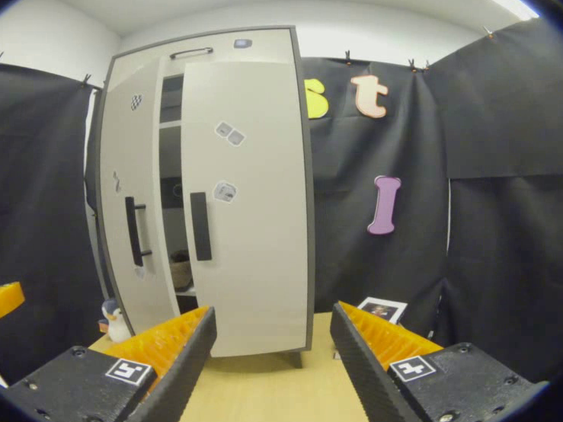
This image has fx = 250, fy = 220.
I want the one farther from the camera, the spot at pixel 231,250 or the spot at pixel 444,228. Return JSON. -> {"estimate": "spot at pixel 444,228"}
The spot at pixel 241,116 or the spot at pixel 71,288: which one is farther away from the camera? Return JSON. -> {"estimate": "spot at pixel 71,288"}
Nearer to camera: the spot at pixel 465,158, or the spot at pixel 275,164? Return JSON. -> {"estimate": "spot at pixel 275,164"}
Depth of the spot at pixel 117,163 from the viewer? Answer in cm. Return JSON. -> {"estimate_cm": 42.9}
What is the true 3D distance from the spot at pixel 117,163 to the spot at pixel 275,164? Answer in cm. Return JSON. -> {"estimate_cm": 34.5}
